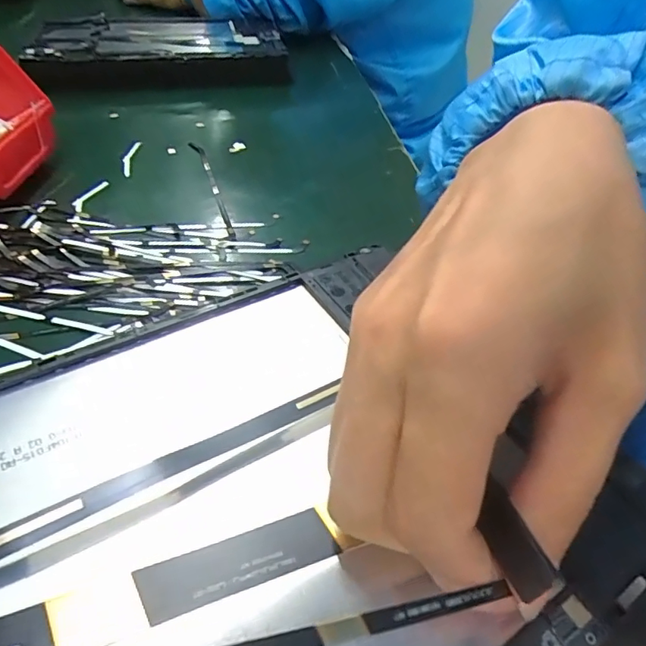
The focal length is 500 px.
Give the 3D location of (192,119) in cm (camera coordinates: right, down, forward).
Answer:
(-11.2, -17.5, 42.9)

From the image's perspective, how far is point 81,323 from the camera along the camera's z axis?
0.818 ft

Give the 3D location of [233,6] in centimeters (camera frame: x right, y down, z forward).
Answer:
(-10.1, -35.6, 55.7)

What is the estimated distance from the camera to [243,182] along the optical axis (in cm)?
36.1

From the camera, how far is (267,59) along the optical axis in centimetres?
48.4

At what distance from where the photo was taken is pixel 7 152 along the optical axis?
30.5 centimetres

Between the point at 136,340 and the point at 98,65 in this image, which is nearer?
the point at 136,340

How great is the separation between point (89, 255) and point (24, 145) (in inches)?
3.99

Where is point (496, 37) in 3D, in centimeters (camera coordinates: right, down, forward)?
(10.8, -17.7, 30.3)

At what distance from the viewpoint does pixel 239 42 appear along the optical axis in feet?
1.685

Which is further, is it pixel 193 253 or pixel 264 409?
pixel 193 253

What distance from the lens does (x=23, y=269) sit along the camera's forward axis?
0.274 meters

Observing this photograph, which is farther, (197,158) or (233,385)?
(197,158)

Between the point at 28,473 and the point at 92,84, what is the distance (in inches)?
16.37

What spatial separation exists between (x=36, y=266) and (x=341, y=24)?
19.23 inches

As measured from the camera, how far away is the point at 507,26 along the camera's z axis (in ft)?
1.005

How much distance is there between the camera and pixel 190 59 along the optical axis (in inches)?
18.42

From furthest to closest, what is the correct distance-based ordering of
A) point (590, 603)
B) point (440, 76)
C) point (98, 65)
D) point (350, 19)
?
1. point (440, 76)
2. point (350, 19)
3. point (98, 65)
4. point (590, 603)

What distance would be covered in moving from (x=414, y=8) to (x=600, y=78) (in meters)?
0.579

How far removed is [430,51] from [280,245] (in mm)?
539

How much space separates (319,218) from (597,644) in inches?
10.45

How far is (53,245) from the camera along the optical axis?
28.8 cm

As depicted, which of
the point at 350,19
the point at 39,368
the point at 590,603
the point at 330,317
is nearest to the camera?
the point at 590,603
